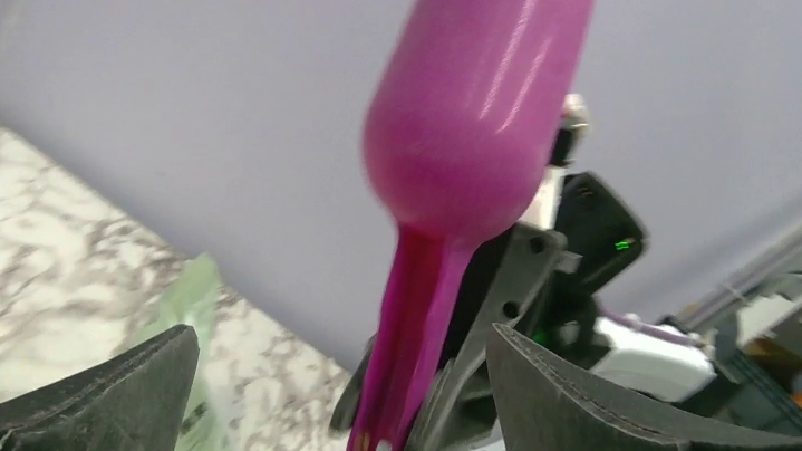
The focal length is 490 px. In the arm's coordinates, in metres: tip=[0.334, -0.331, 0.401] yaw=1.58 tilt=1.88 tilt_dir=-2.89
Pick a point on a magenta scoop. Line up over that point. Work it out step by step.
Magenta scoop: pixel (462, 120)
Where the gripper would land: below the picture
Offset right in the picture ≈ -0.011 m
Offset up in the picture ≈ 0.012 m
Picture right, in the arm's axes = (cos(yaw), sin(yaw)) = (cos(1.58), sin(1.58)) = (-0.009, 1.000)
Picture up, in the arm's axes = (-sin(yaw), cos(yaw)) = (-1.000, -0.009)
Move = offset right * picture right + offset up * picture up = -0.011 * (-0.009, 1.000) + 0.012 * (-1.000, -0.009) = (-0.012, -0.011) m
Goal = tip + move = (0.334, -0.331) + (-0.012, -0.011) = (0.322, -0.342) m
Distance to move = sqrt((-0.012)^2 + (-0.011)^2) = 0.016 m
Lined up already (within 0.02 m)? 0.016 < 0.02, so yes
